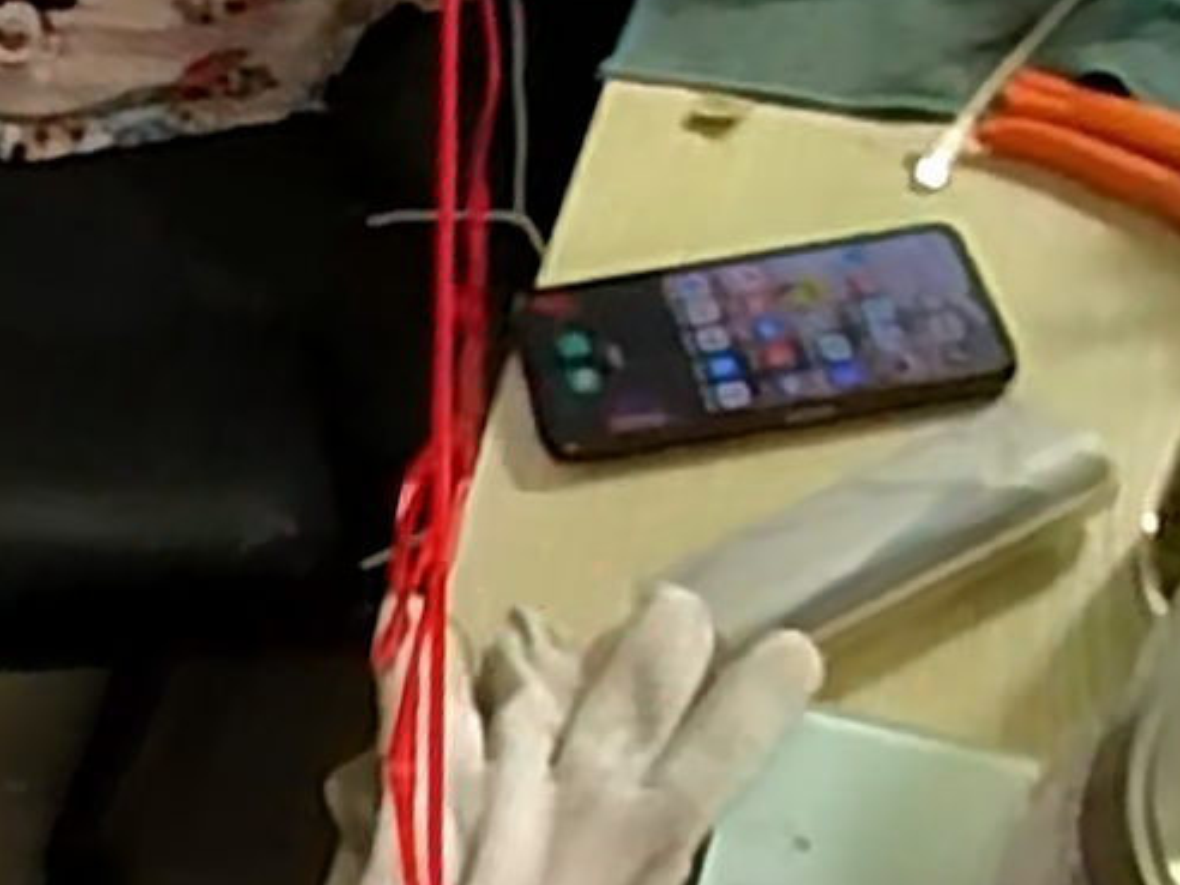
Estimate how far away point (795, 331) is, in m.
0.655
